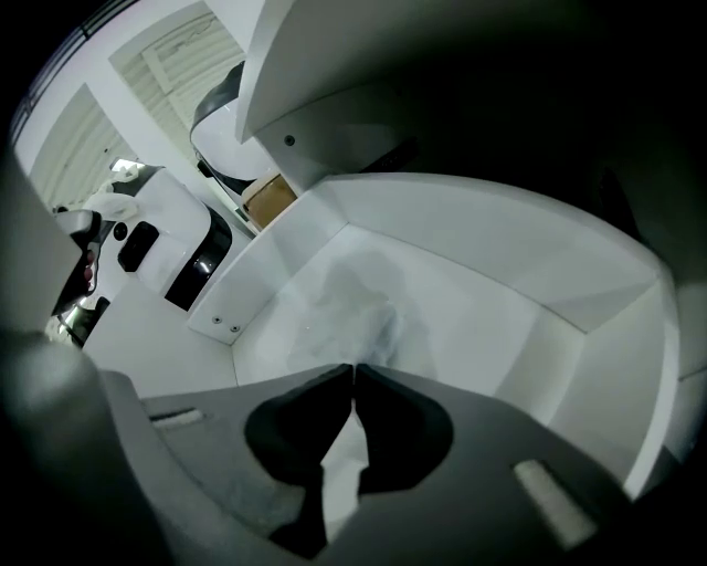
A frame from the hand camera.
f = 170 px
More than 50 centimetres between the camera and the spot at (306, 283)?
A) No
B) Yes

A

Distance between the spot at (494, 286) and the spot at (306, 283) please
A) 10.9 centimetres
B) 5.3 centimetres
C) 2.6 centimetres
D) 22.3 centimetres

D

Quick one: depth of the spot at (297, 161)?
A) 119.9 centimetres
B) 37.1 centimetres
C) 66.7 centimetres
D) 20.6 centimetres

D

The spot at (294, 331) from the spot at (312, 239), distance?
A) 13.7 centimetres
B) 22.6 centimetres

A

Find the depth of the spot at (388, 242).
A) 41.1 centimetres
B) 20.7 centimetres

B

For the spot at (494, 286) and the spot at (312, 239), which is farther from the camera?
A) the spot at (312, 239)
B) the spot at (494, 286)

A

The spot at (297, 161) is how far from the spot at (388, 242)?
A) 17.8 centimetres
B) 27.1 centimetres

A

